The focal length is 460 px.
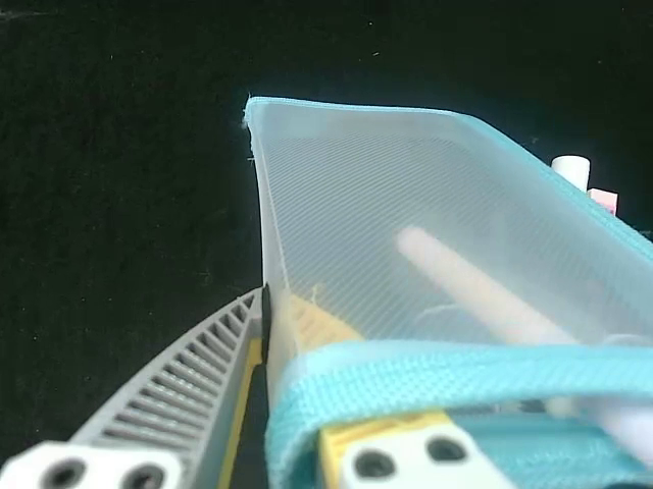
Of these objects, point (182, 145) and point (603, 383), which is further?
point (182, 145)

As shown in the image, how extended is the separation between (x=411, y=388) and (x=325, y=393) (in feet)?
0.05

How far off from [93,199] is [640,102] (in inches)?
14.48

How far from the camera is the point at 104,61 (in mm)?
309

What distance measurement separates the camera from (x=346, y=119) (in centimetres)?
28.3

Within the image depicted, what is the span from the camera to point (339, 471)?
71 millimetres

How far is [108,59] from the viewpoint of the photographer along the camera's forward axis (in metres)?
0.31

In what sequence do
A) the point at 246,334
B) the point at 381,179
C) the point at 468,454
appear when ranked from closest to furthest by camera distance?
the point at 468,454, the point at 246,334, the point at 381,179

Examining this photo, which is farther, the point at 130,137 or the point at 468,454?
the point at 130,137

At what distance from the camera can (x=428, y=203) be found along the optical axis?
0.25 metres

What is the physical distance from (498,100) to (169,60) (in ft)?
0.72

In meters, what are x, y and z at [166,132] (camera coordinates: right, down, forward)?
(-0.096, -0.069, 0.301)

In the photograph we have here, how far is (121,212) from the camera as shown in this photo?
0.29 metres

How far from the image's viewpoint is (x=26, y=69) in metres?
0.30

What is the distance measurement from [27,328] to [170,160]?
0.13m

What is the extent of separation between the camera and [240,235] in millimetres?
287

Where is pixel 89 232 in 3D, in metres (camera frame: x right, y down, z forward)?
(-0.138, -0.004, 0.285)

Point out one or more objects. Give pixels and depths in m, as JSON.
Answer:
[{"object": "pouch", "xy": [408, 204], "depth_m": 0.249}]
